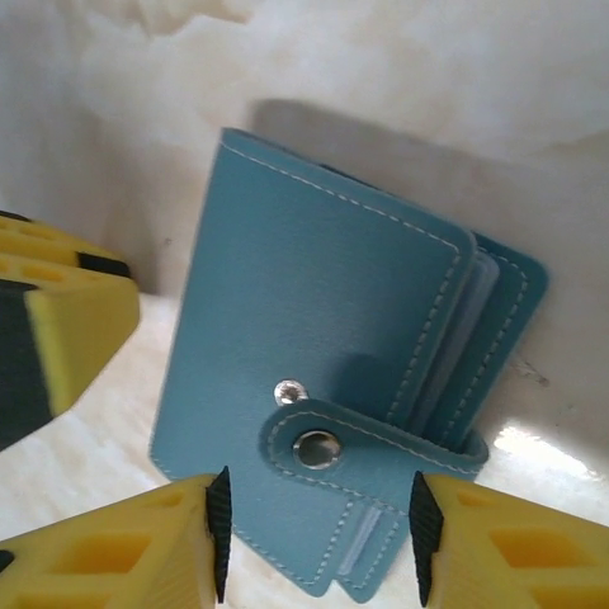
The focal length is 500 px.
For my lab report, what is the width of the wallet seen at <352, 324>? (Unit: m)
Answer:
0.079
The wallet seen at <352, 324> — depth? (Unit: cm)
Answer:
10.7
